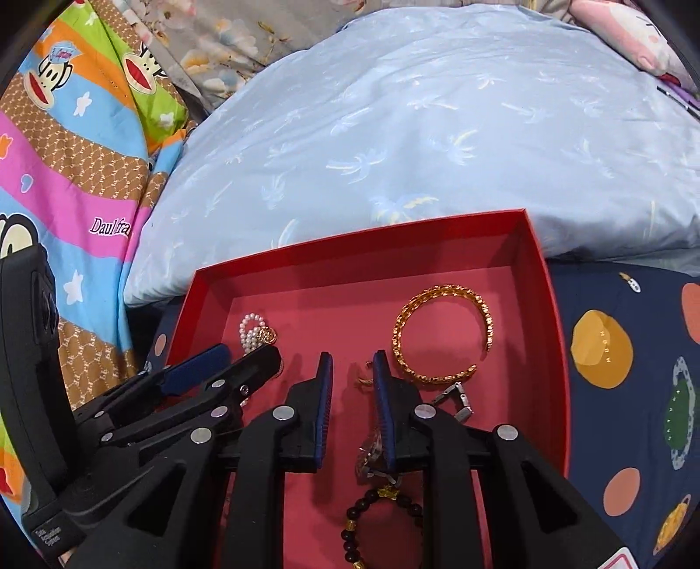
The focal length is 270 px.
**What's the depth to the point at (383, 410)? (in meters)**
0.082 m

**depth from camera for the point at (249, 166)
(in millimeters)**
278 mm

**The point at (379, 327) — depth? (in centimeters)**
16.5 cm

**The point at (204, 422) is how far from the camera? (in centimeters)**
7.1 cm

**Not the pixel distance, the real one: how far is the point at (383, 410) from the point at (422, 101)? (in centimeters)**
27.0 cm

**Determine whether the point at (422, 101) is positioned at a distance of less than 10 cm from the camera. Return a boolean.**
false

